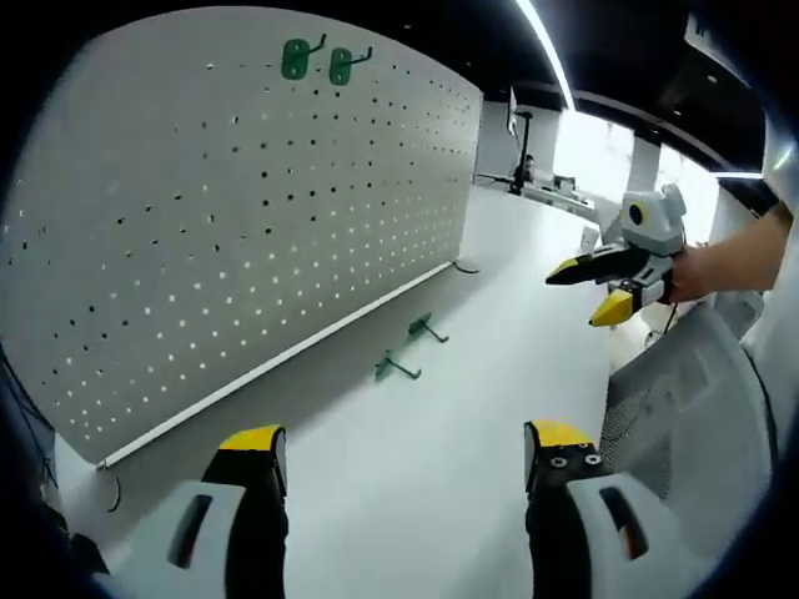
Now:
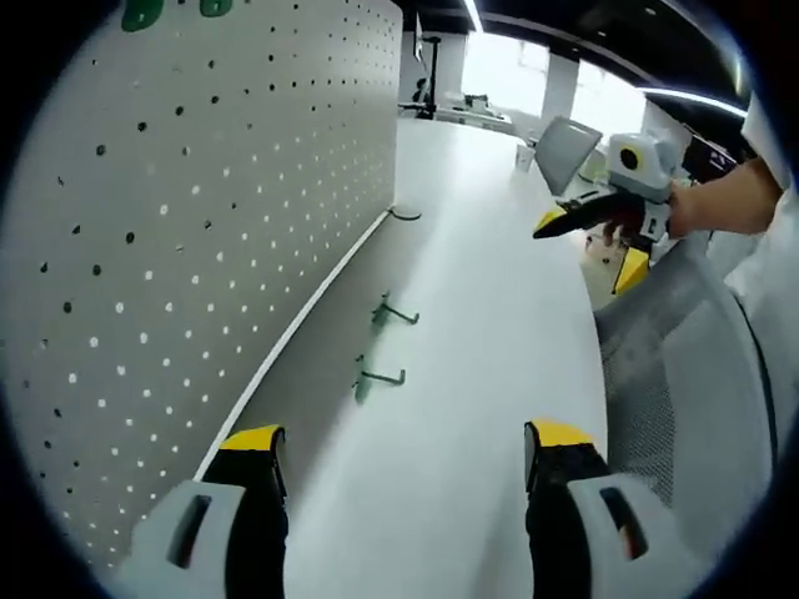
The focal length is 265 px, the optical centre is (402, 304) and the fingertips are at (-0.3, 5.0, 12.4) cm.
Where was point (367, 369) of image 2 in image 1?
[392, 359]
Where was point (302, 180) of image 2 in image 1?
[368, 216]
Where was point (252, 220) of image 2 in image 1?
[322, 234]
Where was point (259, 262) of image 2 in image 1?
[320, 265]
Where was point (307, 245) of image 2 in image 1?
[362, 268]
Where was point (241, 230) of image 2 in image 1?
[312, 238]
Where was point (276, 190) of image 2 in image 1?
[346, 217]
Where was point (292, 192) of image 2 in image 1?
[358, 223]
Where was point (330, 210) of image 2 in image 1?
[388, 247]
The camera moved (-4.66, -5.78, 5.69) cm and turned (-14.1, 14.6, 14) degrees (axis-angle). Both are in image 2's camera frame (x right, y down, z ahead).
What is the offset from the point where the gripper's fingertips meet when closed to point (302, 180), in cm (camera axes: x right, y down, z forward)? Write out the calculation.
In image 1: (368, 216)
Lens distortion: too large to triangulate
Estimated depth ≈ 20.7 cm
Right of the camera ≈ -9.0 cm
Down from the camera ≈ -11.2 cm
From the fingertips = (right, down, depth) − fingertips = (-9.0, -11.2, 20.7) − (-0.3, 5.0, 12.4) = (-8.7, -16.2, 8.3) cm
Is that point where the fingertips would close? no
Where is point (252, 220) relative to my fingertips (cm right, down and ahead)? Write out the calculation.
In image 1: (322, 234)
Lens distortion: too large to triangulate
Estimated depth ≈ 16.7 cm
Right of the camera ≈ -11.1 cm
Down from the camera ≈ -6.3 cm
From the fingertips = (right, down, depth) − fingertips = (-11.1, -6.3, 16.7) − (-0.3, 5.0, 12.4) = (-10.8, -11.3, 4.3) cm
Is that point where the fingertips would close? no
